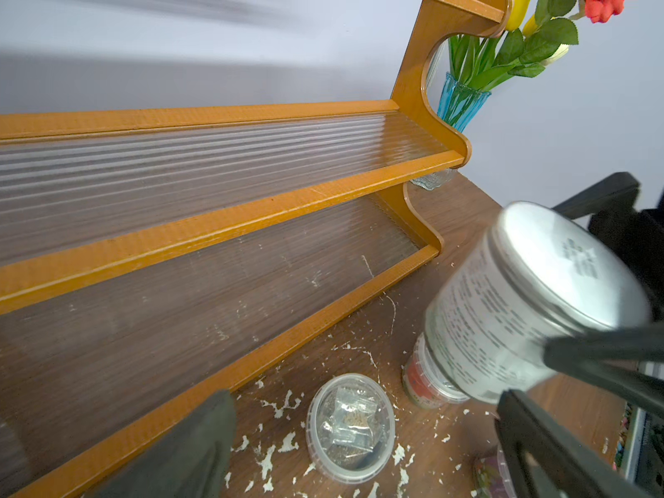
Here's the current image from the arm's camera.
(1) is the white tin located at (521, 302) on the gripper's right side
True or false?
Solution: true
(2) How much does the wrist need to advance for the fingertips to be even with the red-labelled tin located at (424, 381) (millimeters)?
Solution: Approximately 120 millimeters.
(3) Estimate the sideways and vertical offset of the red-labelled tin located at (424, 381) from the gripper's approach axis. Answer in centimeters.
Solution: Go 5.8 centimeters to the right and 13.9 centimeters down.
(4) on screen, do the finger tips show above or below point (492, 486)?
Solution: In the camera image, the finger tips are above point (492, 486).
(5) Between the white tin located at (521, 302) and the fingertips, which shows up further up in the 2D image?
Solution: The white tin located at (521, 302) is further up in the 2D image.
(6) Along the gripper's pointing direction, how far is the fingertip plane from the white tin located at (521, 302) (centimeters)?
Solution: 4.5 centimeters in the pointing direction.
